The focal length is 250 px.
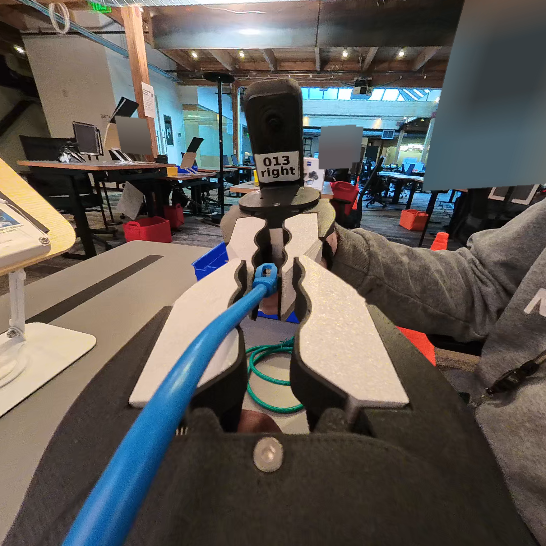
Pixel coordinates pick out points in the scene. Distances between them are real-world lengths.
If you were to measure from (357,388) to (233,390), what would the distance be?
0.034 m

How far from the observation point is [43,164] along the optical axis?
2005mm

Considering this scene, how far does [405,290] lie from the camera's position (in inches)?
12.23

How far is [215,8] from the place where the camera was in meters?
3.581

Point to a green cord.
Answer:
[269, 379]

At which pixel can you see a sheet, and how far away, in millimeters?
(4, 234), 328 millimeters

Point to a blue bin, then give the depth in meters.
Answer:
(210, 260), 0.564 meters

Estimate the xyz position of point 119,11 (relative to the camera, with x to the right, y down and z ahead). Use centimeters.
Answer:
(-262.7, -442.4, 440.5)

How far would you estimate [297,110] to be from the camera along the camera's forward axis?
193 millimetres

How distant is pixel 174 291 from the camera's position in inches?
23.42

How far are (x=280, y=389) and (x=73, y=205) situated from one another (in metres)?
2.670

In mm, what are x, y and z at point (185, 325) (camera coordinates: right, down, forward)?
(-30, 18, 83)

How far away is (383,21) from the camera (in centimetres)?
332.6

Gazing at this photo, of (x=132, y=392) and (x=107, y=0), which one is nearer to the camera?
(x=132, y=392)

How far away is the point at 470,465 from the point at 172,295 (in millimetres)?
594

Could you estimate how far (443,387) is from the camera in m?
0.065

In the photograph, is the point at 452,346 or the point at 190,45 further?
the point at 190,45

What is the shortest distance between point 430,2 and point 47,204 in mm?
4738

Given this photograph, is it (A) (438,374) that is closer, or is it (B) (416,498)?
(B) (416,498)

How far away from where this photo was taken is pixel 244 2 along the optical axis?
10.098 ft

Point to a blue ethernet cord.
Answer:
(178,379)
